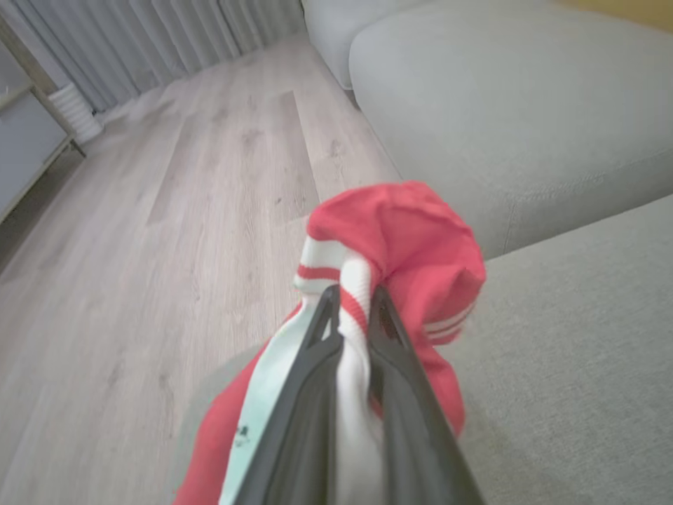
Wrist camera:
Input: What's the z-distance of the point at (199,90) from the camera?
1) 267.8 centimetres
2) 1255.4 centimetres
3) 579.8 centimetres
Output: 1
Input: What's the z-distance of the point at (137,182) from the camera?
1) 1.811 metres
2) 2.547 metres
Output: 1
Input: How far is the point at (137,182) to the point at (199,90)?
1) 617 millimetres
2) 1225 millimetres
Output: 2
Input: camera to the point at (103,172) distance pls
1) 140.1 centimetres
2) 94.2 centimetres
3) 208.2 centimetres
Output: 3
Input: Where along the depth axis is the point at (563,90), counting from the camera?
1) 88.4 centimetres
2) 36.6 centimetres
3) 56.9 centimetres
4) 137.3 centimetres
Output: 3
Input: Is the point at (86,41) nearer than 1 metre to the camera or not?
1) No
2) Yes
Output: 1
